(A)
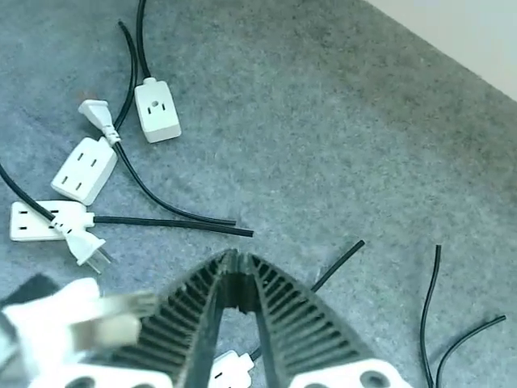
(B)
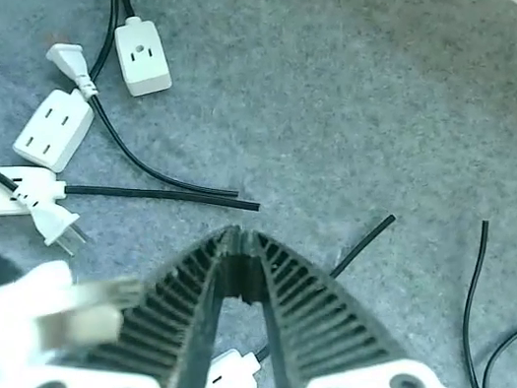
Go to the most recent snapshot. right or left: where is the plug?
Left
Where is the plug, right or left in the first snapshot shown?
Left
